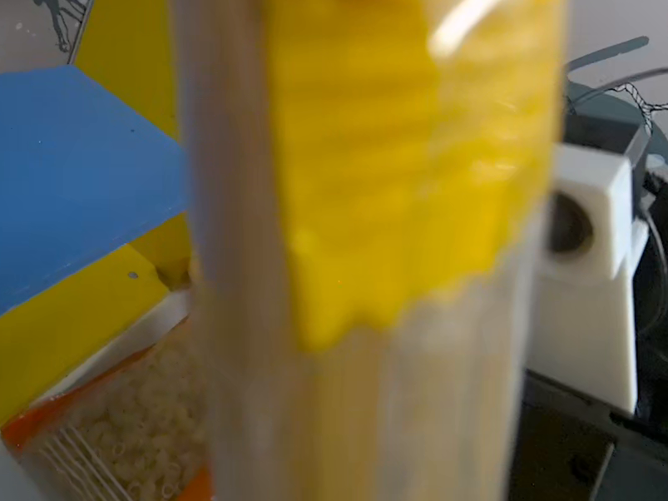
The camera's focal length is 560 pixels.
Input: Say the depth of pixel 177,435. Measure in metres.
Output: I'd say 0.432 metres.
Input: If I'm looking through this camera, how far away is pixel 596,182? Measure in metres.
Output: That's 0.141 metres.
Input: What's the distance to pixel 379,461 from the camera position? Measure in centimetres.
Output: Approximately 8.3 centimetres.
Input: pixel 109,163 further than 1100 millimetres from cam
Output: no
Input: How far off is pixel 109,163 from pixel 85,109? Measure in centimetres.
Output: They're about 8.0 centimetres apart.
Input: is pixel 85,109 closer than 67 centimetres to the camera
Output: yes
